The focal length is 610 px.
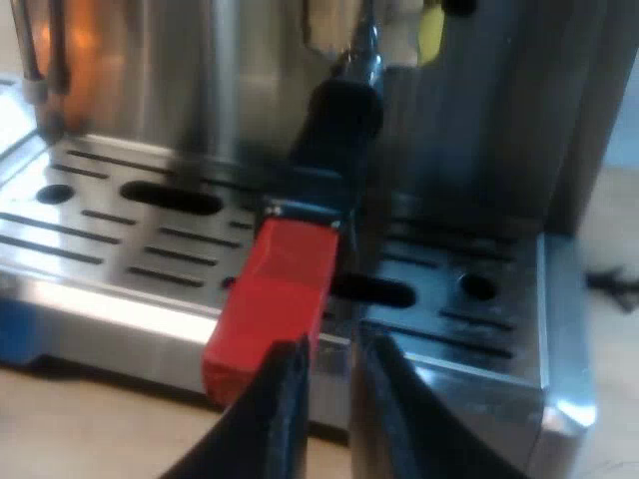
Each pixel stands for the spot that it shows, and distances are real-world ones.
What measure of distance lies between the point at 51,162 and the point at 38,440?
0.166 meters

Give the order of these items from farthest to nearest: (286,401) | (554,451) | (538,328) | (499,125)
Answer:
(499,125) > (538,328) > (554,451) > (286,401)

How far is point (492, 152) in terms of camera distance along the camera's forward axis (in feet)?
1.136

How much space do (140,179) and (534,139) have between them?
22.6cm

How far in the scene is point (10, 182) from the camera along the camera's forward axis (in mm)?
353

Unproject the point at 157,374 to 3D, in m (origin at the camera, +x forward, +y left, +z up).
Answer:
(0.282, 0.079, -0.057)

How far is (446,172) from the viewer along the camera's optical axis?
35.7 cm

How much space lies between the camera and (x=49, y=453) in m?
0.281

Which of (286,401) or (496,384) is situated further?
(496,384)

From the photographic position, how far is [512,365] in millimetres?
259

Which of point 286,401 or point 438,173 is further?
point 438,173

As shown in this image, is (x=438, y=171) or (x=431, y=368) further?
(x=438, y=171)

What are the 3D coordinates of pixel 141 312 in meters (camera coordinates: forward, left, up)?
(0.276, 0.084, -0.028)

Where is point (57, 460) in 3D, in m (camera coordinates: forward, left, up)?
(0.278, 0.122, -0.095)

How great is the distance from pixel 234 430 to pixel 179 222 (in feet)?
0.863

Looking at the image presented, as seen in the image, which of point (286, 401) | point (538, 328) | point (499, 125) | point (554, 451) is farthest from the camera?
point (499, 125)

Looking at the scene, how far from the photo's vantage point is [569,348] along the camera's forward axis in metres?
0.267

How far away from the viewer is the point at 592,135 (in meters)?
0.324

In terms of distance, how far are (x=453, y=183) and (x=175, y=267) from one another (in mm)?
167

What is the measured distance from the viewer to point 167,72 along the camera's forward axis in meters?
0.363

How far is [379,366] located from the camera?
0.099 m

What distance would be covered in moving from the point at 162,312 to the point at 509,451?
0.522 feet

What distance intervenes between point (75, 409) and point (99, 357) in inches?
1.42
